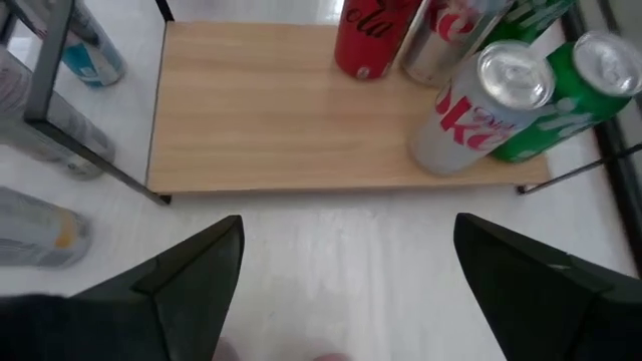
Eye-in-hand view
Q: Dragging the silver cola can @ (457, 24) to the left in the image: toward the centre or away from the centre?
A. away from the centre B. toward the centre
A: B.
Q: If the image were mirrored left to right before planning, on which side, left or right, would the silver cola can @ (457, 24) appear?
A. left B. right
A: A.
